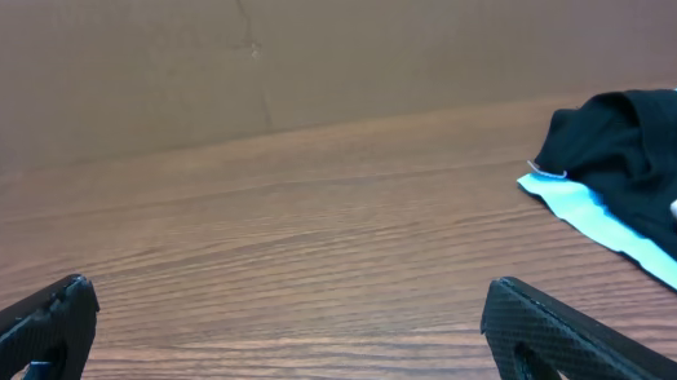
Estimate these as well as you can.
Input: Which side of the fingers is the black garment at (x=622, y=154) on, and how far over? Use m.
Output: right by 0.280 m
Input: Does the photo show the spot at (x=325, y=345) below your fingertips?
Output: yep
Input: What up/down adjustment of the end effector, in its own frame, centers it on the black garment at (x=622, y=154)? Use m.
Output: down by 0.082 m
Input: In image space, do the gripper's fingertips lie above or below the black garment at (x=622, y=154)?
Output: below
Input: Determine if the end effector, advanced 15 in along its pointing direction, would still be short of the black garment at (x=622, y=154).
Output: nope
